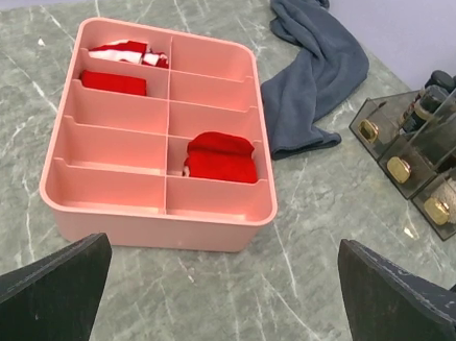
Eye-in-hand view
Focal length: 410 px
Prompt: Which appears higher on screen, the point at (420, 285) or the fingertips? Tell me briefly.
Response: In the image, the fingertips appear higher than the point at (420, 285).

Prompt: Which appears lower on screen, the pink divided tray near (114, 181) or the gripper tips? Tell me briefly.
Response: The gripper tips are lower in the image.

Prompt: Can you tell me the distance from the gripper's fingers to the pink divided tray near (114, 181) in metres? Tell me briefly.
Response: approx 0.321 m

